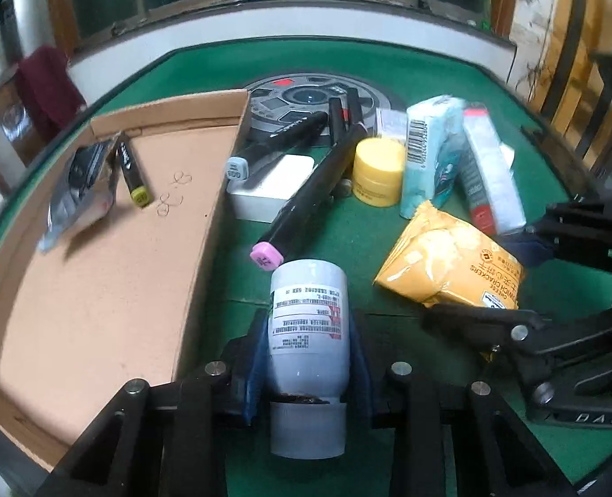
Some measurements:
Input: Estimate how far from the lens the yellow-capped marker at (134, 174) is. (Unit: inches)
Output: Approximately 7.2 inches.
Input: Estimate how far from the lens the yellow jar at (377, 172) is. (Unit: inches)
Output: Approximately 6.5 inches.
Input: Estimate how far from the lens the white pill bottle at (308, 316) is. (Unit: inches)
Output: Approximately 3.9 inches.
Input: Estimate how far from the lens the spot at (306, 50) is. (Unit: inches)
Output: Approximately 17.4 inches.
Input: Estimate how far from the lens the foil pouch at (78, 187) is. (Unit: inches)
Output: Approximately 5.7 inches.
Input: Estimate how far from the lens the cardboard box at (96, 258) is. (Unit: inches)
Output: Approximately 6.0 inches.
